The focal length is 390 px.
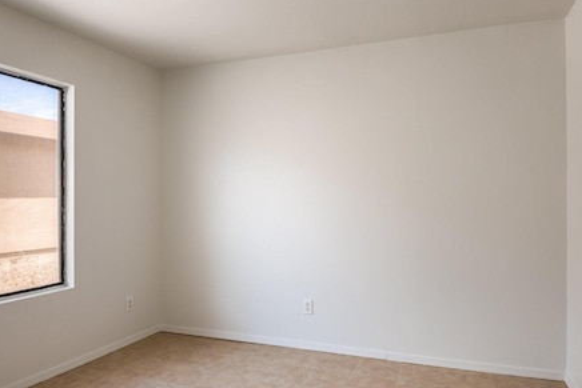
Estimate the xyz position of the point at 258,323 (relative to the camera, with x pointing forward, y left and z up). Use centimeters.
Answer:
(381, 30, -125)

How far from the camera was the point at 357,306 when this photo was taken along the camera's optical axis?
3.42m

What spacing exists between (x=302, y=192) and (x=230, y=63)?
151 cm

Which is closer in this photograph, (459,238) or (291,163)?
(459,238)

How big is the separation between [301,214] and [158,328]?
6.58 ft

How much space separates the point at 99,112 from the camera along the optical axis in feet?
11.9

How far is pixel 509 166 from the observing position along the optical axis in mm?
2962

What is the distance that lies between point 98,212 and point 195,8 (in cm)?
192

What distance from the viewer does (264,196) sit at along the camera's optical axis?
382 cm

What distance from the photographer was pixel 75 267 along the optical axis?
11.0 feet

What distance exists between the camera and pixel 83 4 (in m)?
2.88

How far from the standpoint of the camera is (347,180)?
3476mm

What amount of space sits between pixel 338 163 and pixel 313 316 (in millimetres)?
1419

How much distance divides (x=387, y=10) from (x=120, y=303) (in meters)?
3.40

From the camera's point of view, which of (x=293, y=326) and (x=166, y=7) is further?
(x=293, y=326)

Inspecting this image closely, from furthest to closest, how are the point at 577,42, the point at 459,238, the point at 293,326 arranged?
the point at 293,326 → the point at 459,238 → the point at 577,42

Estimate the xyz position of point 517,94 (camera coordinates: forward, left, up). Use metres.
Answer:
(2.94, -1.74, 0.77)

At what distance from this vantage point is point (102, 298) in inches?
141

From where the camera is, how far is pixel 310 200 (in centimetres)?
362

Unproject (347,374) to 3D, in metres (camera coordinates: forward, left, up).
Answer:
(3.03, -0.45, -1.41)

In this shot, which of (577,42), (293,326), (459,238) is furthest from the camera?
(293,326)

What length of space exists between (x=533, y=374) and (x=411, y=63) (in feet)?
8.63

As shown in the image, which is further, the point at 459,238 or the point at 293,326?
the point at 293,326
